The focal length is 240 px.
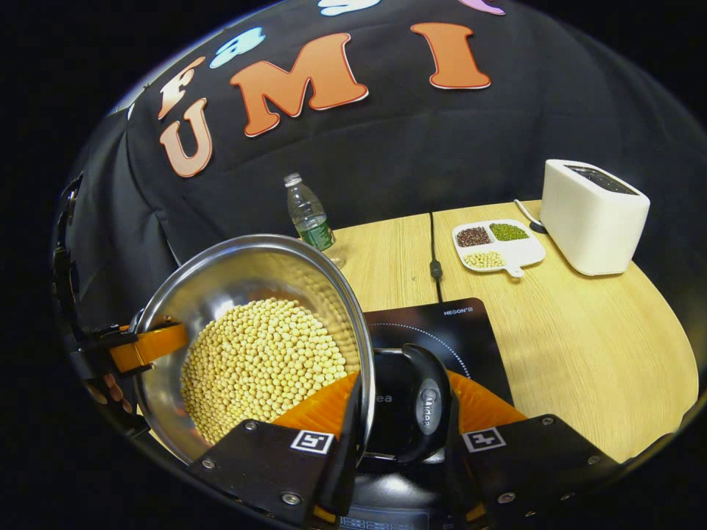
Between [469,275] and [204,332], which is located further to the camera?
[469,275]

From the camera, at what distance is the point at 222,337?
0.222 m

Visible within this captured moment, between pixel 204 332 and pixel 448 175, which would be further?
pixel 448 175

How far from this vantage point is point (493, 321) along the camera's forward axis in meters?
0.266

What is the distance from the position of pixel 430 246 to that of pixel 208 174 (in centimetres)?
76.2

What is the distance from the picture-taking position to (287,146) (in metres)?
0.550

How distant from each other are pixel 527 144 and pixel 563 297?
17.84 inches

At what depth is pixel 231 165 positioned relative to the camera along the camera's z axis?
2.011 ft

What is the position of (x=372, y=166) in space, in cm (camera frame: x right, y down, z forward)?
(3.9, -28.1, 55.0)

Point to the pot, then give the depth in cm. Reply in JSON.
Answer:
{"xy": [247, 272], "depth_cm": 23.5}

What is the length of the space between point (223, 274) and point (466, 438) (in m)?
0.263

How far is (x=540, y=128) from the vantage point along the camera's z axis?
1.138 ft

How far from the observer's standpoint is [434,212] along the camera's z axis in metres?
0.583

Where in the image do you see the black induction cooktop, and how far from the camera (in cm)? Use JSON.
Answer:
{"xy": [453, 327], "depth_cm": 23.2}

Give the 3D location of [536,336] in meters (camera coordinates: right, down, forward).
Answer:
(0.222, 0.102, 0.216)

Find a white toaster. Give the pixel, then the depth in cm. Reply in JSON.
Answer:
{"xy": [593, 217], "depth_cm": 18.7}

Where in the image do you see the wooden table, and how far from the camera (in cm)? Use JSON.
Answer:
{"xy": [585, 353], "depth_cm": 15.5}

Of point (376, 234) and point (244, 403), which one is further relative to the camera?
point (376, 234)

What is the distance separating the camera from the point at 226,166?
618 millimetres

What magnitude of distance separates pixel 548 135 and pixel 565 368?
60.6 cm

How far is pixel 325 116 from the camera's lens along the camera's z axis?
47.9 cm
